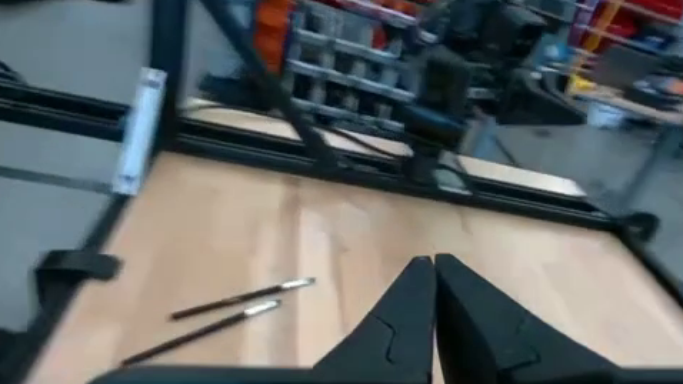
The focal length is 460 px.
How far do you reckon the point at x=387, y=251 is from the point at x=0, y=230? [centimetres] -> Estimated: 39.3 cm.
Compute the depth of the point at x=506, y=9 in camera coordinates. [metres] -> Roughly 0.499 m.
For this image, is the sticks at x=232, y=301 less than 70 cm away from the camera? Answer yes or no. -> Yes.
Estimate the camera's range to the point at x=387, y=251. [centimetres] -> Looks like 55.9 cm.
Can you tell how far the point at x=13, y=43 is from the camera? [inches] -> Roughly 28.3 in from the viewpoint.
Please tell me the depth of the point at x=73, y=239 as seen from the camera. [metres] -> Its depth is about 0.476 m.
